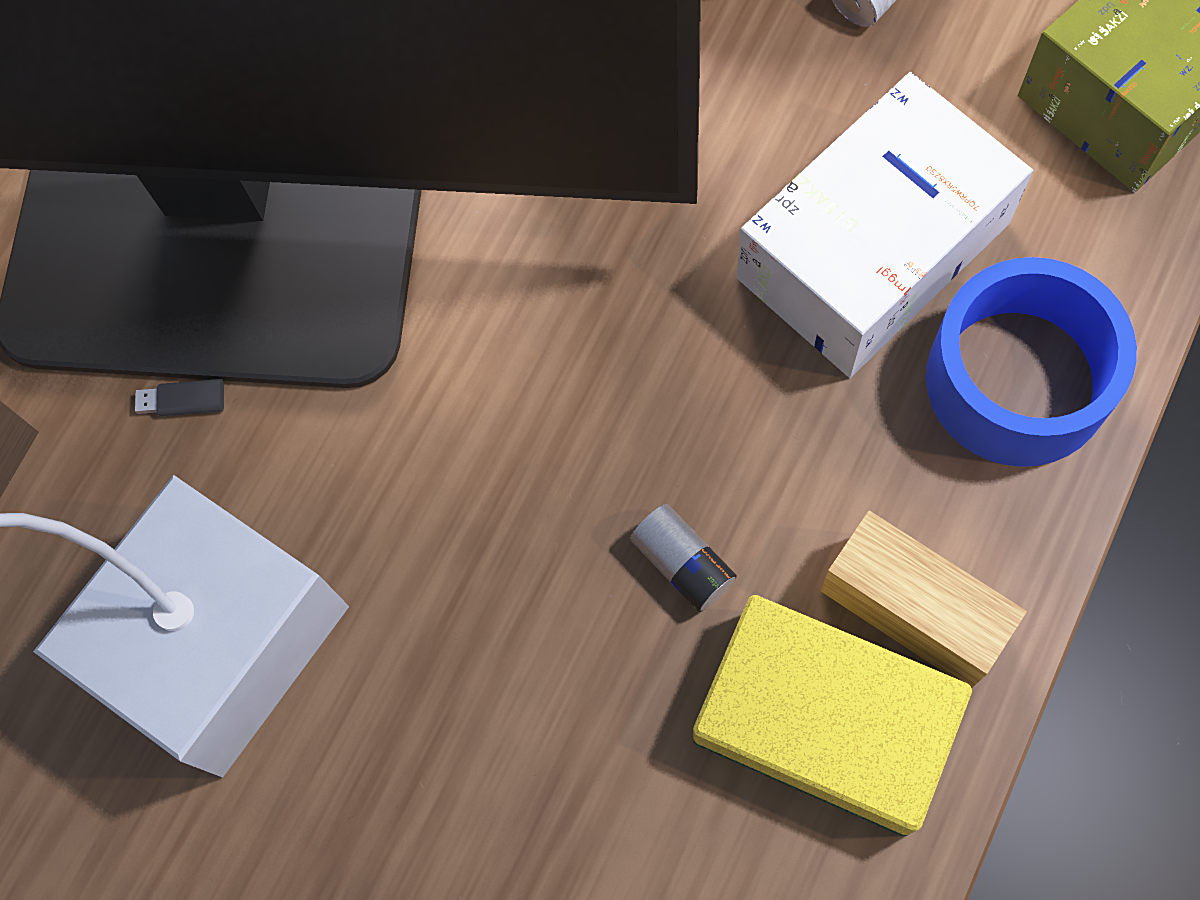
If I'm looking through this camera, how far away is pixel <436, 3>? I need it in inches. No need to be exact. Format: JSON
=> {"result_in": 23}
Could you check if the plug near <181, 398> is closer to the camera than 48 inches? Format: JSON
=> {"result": true}
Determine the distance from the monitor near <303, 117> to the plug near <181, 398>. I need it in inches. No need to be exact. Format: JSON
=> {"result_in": 7}
